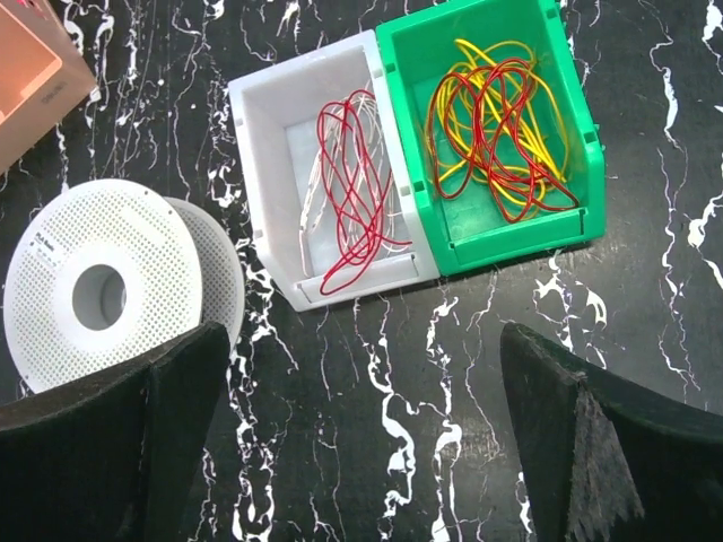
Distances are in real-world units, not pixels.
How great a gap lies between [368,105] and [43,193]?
36.3 centimetres

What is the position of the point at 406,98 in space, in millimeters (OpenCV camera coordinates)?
(31, -119, 337)

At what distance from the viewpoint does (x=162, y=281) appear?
39.6 centimetres

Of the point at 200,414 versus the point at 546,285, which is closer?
the point at 200,414

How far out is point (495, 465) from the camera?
1.217ft

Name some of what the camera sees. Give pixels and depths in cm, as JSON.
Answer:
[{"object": "white bin", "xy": [245, 113], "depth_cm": 37.6}, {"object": "green bin", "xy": [578, 147], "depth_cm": 31.3}]

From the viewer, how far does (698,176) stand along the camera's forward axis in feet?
1.143

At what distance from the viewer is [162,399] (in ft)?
0.348

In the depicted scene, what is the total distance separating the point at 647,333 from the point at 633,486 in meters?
0.328

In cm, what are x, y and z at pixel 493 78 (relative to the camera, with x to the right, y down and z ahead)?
(9.8, -14.3, 36.0)

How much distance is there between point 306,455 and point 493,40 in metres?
0.364

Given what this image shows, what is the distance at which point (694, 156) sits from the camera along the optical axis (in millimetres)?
351

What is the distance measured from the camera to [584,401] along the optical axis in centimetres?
8.6

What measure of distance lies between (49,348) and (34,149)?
24.3 cm

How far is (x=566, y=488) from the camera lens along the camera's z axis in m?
0.095

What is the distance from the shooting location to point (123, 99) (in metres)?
0.510

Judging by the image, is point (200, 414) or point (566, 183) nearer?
point (200, 414)

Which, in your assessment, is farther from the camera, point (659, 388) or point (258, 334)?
point (258, 334)
